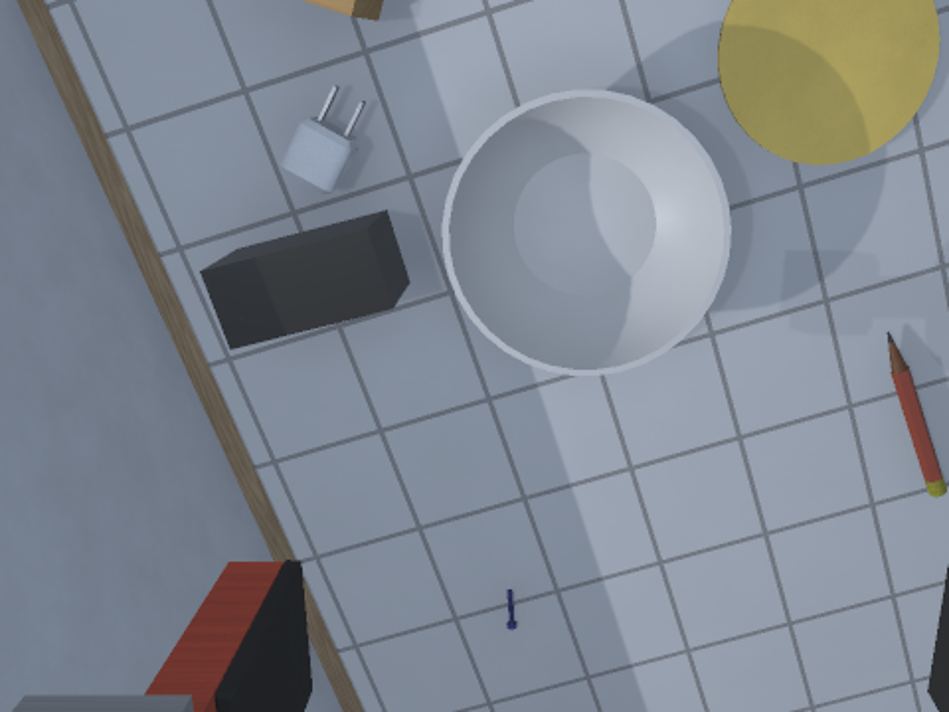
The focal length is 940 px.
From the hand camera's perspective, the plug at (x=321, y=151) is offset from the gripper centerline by 35 millimetres up.
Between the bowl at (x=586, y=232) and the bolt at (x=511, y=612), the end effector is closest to the bowl.
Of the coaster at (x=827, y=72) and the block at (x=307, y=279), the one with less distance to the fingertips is the block.
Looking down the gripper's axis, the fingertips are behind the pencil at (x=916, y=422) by 309 millimetres.
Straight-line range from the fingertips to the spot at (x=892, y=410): 367 millimetres.
